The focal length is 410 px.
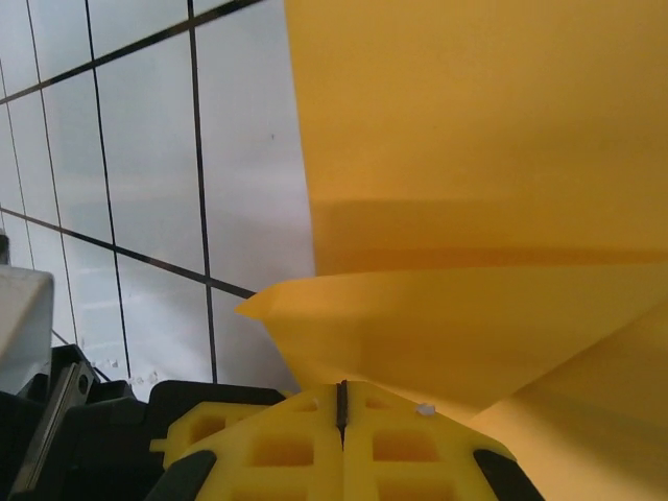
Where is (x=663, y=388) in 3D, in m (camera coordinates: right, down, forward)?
(0.060, 0.025, 0.075)

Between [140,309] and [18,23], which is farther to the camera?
[18,23]

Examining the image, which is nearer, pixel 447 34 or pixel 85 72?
pixel 447 34

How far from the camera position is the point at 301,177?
0.128m

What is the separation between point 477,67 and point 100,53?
20.4cm

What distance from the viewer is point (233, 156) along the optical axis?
0.489 feet

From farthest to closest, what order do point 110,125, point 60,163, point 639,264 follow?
point 60,163
point 110,125
point 639,264

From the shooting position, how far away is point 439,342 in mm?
101

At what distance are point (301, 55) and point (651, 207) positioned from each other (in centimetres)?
9.5

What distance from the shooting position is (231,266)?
161mm

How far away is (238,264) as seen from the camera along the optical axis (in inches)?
6.21

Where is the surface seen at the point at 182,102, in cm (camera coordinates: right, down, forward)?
(-6.1, -6.2, 16.6)

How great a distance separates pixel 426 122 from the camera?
97 millimetres

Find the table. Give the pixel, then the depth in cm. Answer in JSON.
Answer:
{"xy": [251, 157], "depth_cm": 14.3}

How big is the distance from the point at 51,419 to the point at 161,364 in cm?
11.0

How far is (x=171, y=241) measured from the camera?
191 millimetres

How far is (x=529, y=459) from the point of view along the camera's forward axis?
3.70 inches

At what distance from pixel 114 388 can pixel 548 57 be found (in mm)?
161
